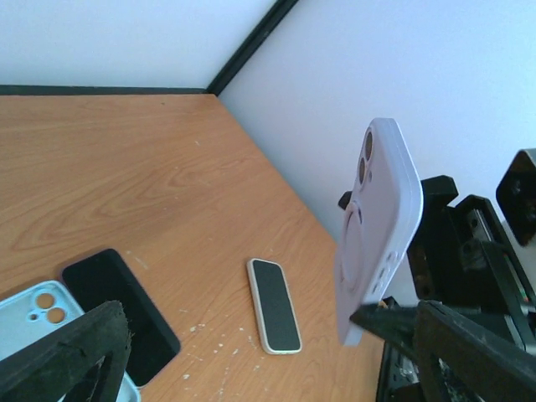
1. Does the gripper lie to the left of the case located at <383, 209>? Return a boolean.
True
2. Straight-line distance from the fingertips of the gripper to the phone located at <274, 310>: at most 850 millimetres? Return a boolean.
True
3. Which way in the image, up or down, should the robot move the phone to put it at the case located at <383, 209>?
Up.
